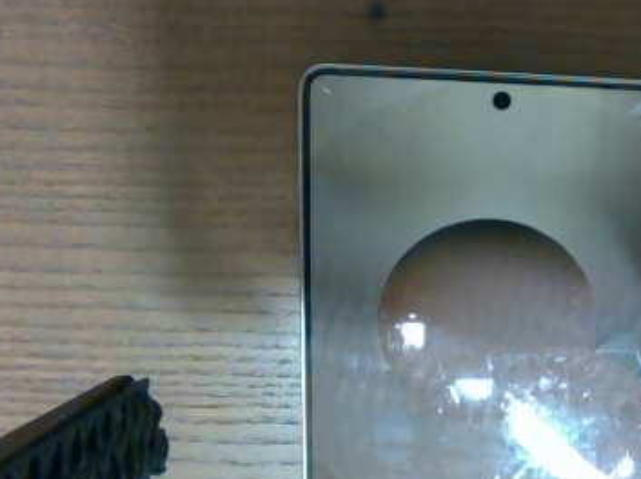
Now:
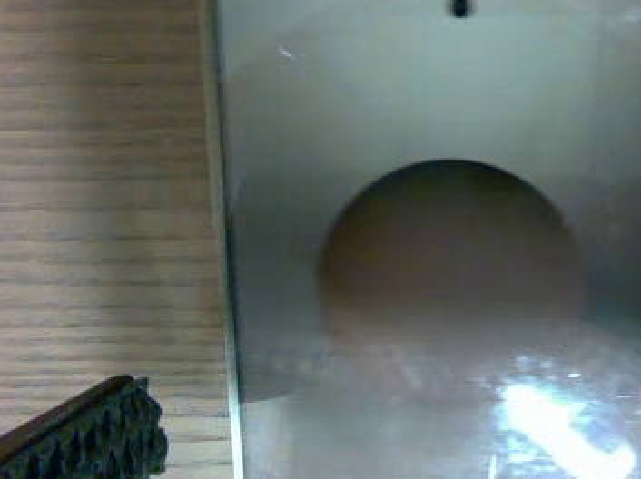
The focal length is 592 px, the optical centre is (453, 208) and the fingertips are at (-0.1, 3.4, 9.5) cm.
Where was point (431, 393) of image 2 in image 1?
[467, 408]
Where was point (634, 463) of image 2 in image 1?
[634, 470]
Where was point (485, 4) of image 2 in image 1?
[522, 99]
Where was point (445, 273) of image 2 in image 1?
[482, 309]
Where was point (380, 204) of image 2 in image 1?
[430, 252]
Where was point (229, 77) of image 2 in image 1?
[314, 152]
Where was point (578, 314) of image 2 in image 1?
[590, 344]
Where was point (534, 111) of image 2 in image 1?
[558, 182]
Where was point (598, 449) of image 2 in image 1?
[604, 457]
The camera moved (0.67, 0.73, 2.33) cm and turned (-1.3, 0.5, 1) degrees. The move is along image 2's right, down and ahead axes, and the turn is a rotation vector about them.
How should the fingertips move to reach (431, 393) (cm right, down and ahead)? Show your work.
In image 1: (467, 408)
Lens distortion: small
Without the rotation = (467, 408) rotated by (1.3, -0.5, -1) degrees = (465, 393)
Disparity in x = 465 - 431 = 34 px
Pixels from centre = 465 - 453 = 12 px
Depth = (focal length * move right - pixels from centre * move ahead) / disparity = (592 * 0.67 - 12 * 2.33) / 34 = (396.64 - 27.96) / 34 = 368.68 / 34 = 10.8 cm
Right of the camera = (x - centre x) * depth / focal length = (431 - 453) * 10.8 / 592 = -0.4 cm
Down from the camera = (y - centre y) * depth / focal length = (393 - 208) * 10.8 / 592 = 3.4 cm
Offset = (right, down, depth) - fingertips = (-0.4, 3.4, 10.8) - (-0.1, 3.4, 9.5) = (-0.3, 0.0, 1.3) cm
Would closing now pinch that exact spot? maybe
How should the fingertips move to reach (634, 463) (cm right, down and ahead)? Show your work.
In image 1: (634, 470)
Lens distortion: small
Without the rotation = (634, 470) rotated by (1.3, -0.5, -1) degrees = (631, 450)
Disparity in y = 450 - 463 = -13 px
Pixels from centre = 450 - 208 = 242 px
Depth = (focal length * move down - pixels from centre * move ahead) / disparity = (592 * 0.73 - 242 * 2.33) / (-13) = (432.16 - 563.86) / (-13) = -131.7 / (-13) = 10.1 cm
Right of the camera = (x - centre x) * depth / focal length = (634 - 453) * 10.1 / 592 = 3.1 cm
Down from the camera = (y - centre y) * depth / focal length = (463 - 208) * 10.1 / 592 = 4.4 cm
Offset = (right, down, depth) - fingertips = (3.1, 4.4, 10.1) - (-0.1, 3.4, 9.5) = (3.2, 1.0, 0.6) cm
Would closing now pinch that exact spot? maybe
